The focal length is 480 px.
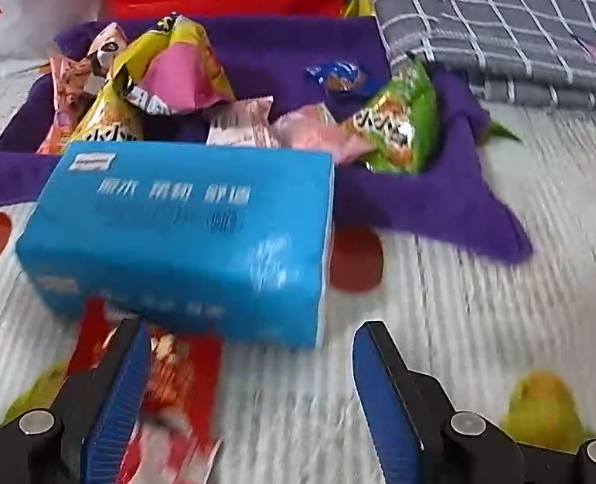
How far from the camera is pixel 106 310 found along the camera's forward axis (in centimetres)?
22.0

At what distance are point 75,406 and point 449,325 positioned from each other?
0.208 m

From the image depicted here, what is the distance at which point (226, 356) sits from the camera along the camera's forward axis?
9.21 inches

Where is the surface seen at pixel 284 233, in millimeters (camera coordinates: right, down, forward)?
(-6, -4, 209)

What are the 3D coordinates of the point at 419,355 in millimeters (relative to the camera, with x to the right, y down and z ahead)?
(63, 58, 235)

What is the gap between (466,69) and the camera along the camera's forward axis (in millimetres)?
340

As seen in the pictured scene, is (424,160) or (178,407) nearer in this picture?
(178,407)

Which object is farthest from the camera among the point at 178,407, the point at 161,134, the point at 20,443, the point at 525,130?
the point at 525,130

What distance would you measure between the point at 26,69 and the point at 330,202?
39.7 cm

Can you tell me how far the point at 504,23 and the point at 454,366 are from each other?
300 mm

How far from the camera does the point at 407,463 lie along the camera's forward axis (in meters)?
0.076

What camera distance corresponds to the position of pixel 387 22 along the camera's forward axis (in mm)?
358

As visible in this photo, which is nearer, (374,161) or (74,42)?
(374,161)

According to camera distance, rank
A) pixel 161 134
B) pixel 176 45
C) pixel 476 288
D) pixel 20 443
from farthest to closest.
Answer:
pixel 161 134
pixel 176 45
pixel 476 288
pixel 20 443

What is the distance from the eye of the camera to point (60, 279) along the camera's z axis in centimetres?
21.8

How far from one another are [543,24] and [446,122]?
18.7 centimetres

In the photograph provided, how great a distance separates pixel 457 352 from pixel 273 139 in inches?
6.79

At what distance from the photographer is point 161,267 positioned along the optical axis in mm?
203

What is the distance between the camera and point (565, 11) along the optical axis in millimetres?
387

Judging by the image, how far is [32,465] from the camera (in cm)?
6.1

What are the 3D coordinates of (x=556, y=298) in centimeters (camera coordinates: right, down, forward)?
(15.3, 3.5, 25.2)

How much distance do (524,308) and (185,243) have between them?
0.189 meters

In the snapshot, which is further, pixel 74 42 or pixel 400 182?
pixel 74 42
